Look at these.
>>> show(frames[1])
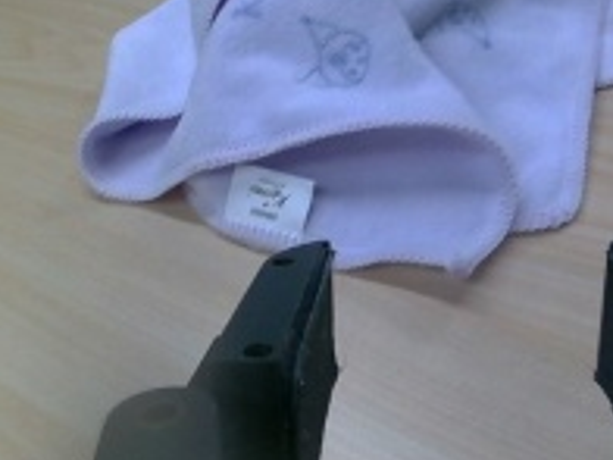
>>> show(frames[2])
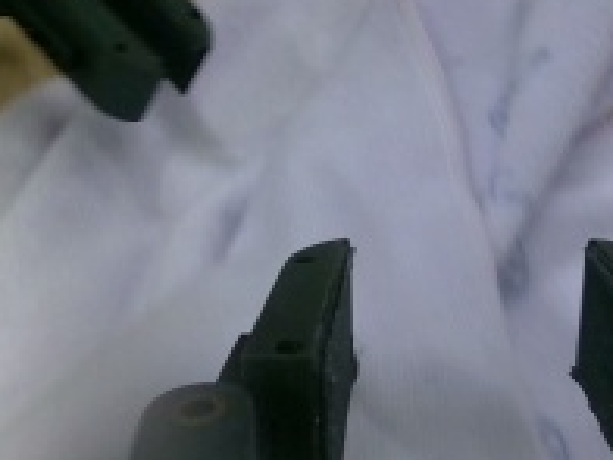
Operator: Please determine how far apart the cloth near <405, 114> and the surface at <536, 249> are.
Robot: 6.1 cm
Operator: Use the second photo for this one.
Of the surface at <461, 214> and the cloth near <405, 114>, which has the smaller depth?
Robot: the surface at <461, 214>
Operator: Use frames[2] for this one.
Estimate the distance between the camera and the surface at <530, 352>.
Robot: 16.3 cm
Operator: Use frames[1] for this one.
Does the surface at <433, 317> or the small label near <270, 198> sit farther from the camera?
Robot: the small label near <270, 198>
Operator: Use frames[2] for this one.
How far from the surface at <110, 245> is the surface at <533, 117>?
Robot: 13.2 cm
